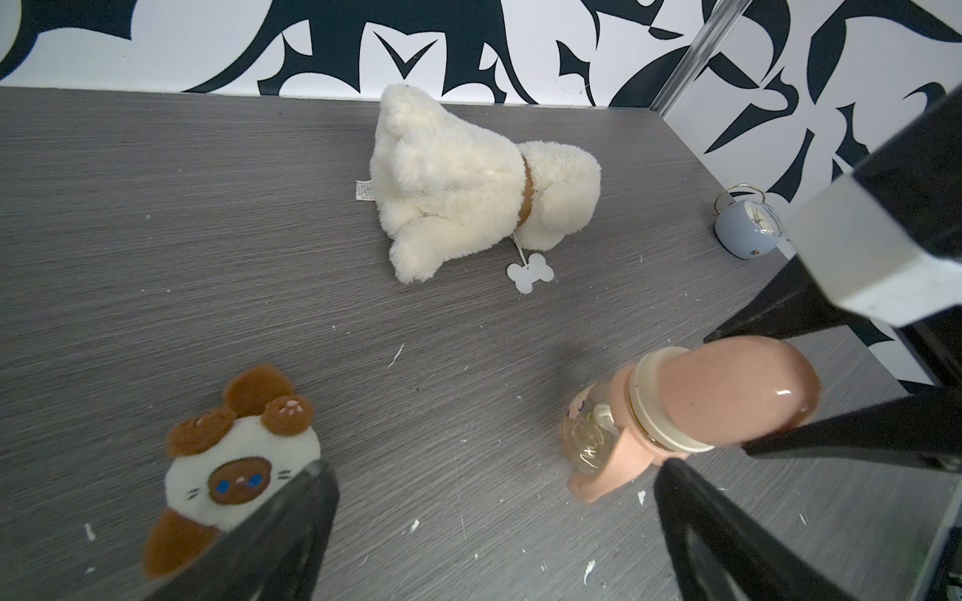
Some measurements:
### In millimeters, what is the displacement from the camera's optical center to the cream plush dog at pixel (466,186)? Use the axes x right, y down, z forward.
(-21, -81, 288)

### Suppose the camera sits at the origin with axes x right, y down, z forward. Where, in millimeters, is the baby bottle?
(101, 55, 173)

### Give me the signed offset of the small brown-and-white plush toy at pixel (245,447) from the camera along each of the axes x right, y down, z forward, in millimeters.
(-140, 85, 192)

